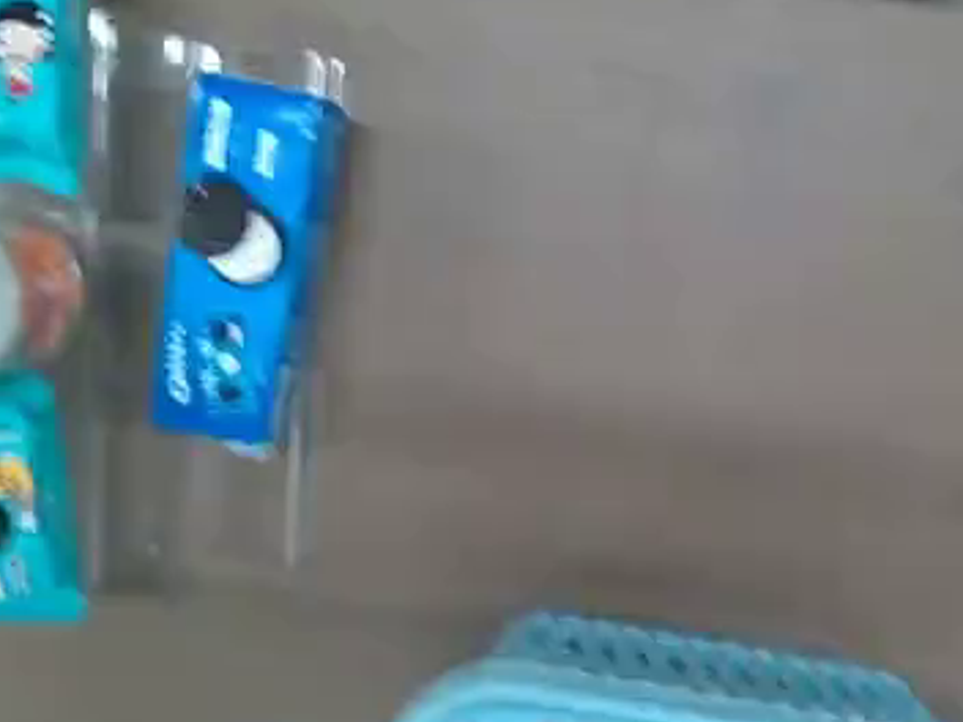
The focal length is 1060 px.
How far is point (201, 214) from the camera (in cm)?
51.1
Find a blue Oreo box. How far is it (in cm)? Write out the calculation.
Position in the image: (261, 154)
Endpoints: (210, 436), (274, 86)
Apparent span = √((274 - 210)² + (436 - 86)²) = 356 px
True span ≈ 17.4 cm
Depth = focal length · true span / apparent span = 1060 · 17.4 / 356 = 51.8 cm
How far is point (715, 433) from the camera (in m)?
0.618
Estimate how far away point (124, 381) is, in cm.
61.0
